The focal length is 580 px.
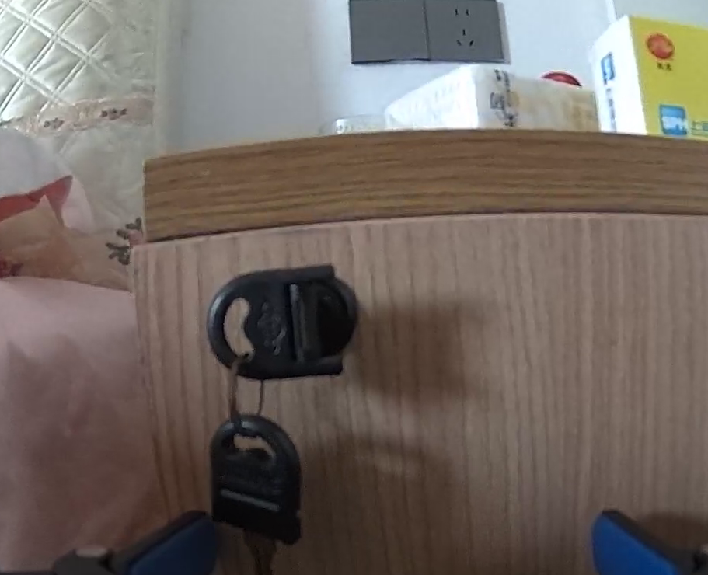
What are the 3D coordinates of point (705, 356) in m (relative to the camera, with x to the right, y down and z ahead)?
(0.099, 0.017, 0.141)

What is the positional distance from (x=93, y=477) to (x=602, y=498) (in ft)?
0.77

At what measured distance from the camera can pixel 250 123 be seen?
61.9cm

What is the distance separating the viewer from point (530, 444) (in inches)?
5.57

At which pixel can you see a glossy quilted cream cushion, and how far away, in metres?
(51,19), 0.480 metres

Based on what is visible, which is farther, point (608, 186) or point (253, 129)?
point (253, 129)

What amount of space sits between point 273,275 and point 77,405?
7.71 inches

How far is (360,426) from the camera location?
0.14m

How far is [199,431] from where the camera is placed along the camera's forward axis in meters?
0.14

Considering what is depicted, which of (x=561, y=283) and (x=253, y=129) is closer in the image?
(x=561, y=283)

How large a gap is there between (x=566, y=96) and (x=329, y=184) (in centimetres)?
17.0

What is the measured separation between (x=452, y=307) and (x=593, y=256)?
0.04 meters

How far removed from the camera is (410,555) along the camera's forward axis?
14.1cm

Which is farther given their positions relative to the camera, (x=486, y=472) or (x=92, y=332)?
(x=92, y=332)

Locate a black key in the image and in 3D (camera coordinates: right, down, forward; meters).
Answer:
(280, 334), at (-0.016, 0.010, 0.128)

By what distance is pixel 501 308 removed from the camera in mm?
143

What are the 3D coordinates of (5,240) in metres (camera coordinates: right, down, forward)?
(-0.327, -0.056, 0.469)

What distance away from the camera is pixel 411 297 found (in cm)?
14.3

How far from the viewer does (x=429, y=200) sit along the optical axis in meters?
0.16
